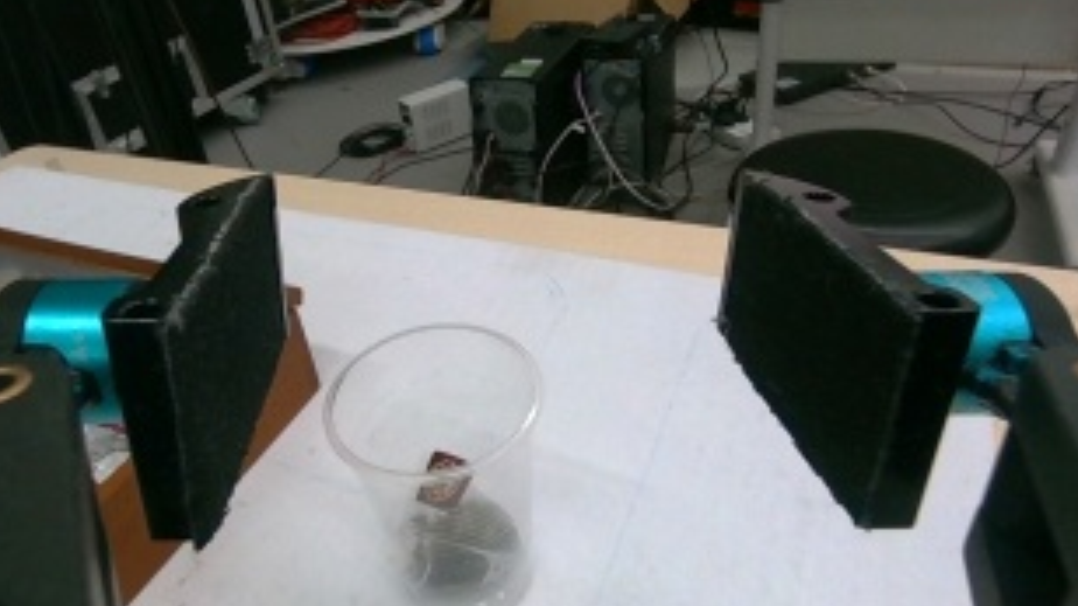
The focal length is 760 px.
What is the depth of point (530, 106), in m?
1.656
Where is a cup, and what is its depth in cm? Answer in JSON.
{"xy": [435, 394], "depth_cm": 27.9}
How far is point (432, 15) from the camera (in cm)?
297.6
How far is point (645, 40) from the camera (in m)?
1.752
